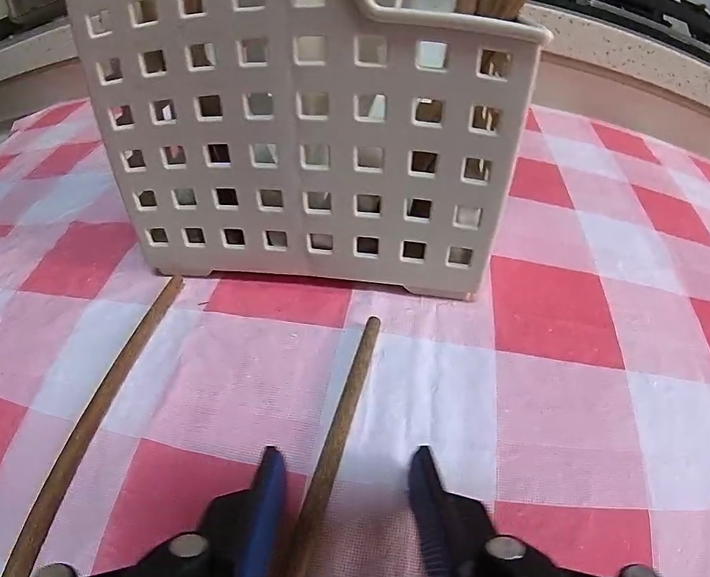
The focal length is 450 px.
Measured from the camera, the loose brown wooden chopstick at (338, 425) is 137 millimeters away.
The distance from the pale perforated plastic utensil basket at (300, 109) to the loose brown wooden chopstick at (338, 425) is 99 millimeters.
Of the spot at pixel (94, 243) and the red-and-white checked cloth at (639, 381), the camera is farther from the spot at pixel (94, 243).
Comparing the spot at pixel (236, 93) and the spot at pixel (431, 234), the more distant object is the spot at pixel (431, 234).
